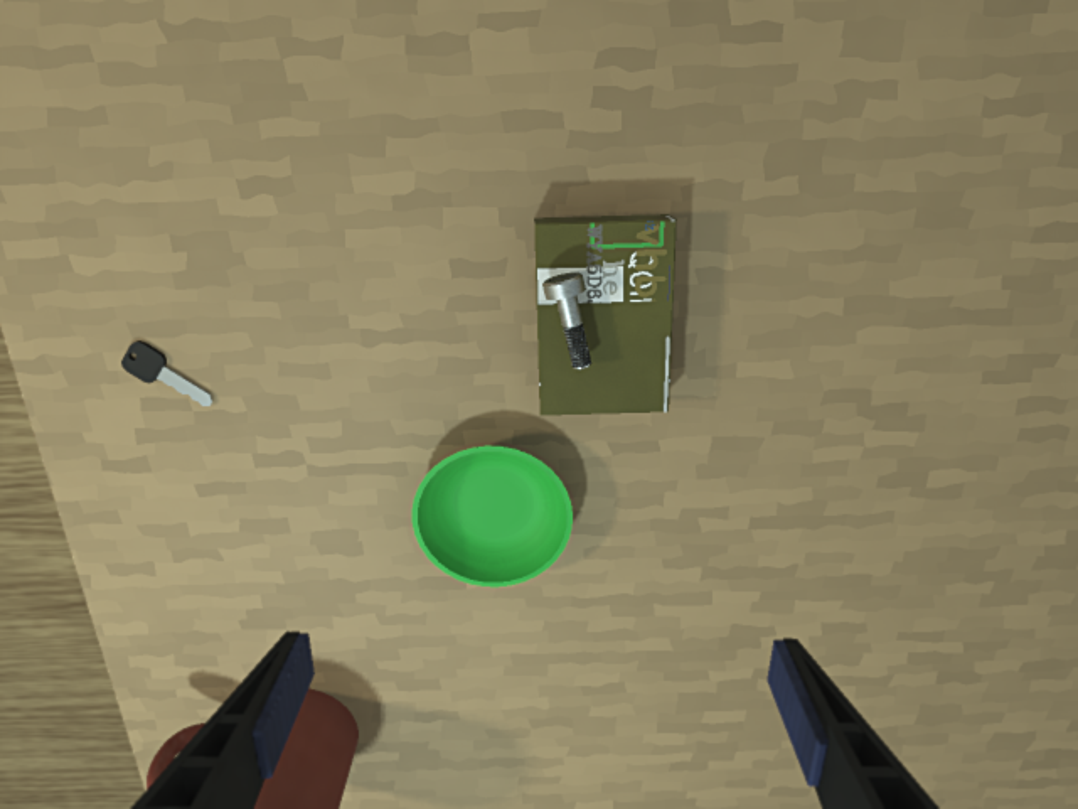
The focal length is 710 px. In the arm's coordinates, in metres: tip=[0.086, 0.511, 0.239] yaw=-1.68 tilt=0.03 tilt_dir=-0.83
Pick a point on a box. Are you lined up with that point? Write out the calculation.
Box: pixel (610, 312)
Where the gripper would land: (534, 314)
Gap right in the picture: about 0.036 m
Gap up in the picture: about 0.006 m
Picture right, in the arm's axes = (cos(yaw), sin(yaw)) = (cos(-1.68), sin(-1.68)) = (-0.109, -0.994)
Picture up, in the arm's axes = (-sin(yaw), cos(yaw)) = (0.994, -0.109)
Move = gap right * picture right + gap up * picture up = 0.036 * (-0.109, -0.994) + 0.006 * (0.994, -0.109) = (0.002, -0.036) m
Goal = tip + move = (0.086, 0.511) + (0.002, -0.036) = (0.088, 0.475) m
Distance to move = sqrt(0.002^2 + (-0.036)^2) = 0.036 m
Lined up (within 0.02 m)? 0.036 >= 0.02, so no
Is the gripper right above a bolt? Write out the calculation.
Bolt: pixel (570, 314)
Where the gripper would land: (534, 314)
Gap right in the picture: about 0.016 m
Gap up in the picture: about 0.009 m
Picture right, in the arm's axes = (cos(yaw), sin(yaw)) = (cos(-1.68), sin(-1.68)) = (-0.109, -0.994)
Picture up, in the arm's axes = (-sin(yaw), cos(yaw)) = (0.994, -0.109)
Move = gap right * picture right + gap up * picture up = 0.016 * (-0.109, -0.994) + 0.009 * (0.994, -0.109) = (0.007, -0.017) m
Goal = tip + move = (0.086, 0.511) + (0.007, -0.017) = (0.093, 0.494) m
Distance to move = sqrt(0.007^2 + (-0.017)^2) = 0.018 m
Lined up (within 0.02 m)? 0.018 < 0.02, so yes
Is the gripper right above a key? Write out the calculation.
Key: pixel (157, 368)
Where the gripper would land: (534, 314)
Gap right in the picture: about -0.196 m
Gap up in the picture: about -0.030 m
Picture right, in the arm's axes = (cos(yaw), sin(yaw)) = (cos(-1.68), sin(-1.68)) = (-0.109, -0.994)
Picture up, in the arm's axes = (-sin(yaw), cos(yaw)) = (0.994, -0.109)
Move = gap right * picture right + gap up * picture up = -0.196 * (-0.109, -0.994) + (-0.030) * (0.994, -0.109) = (-0.008, 0.198) m
Goal = tip + move = (0.086, 0.511) + (-0.008, 0.198) = (0.078, 0.709) m
Distance to move = sqrt((-0.008)^2 + 0.198^2) = 0.198 m
Lined up (within 0.02 m)? 0.198 >= 0.02, so no
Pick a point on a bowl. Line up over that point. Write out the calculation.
Bowl: pixel (492, 516)
Where the gripper would land: (534, 314)
Gap right in the picture: about -0.023 m
Gap up in the picture: about -0.116 m
Picture right, in the arm's axes = (cos(yaw), sin(yaw)) = (cos(-1.68), sin(-1.68)) = (-0.109, -0.994)
Picture up, in the arm's axes = (-sin(yaw), cos(yaw)) = (0.994, -0.109)
Move = gap right * picture right + gap up * picture up = -0.023 * (-0.109, -0.994) + (-0.116) * (0.994, -0.109) = (-0.113, 0.036) m
Goal = tip + move = (0.086, 0.511) + (-0.113, 0.036) = (-0.027, 0.547) m
Distance to move = sqrt((-0.113)^2 + 0.036^2) = 0.119 m
Lined up before the move (within 0.02 m)? 0.119 >= 0.02, so no
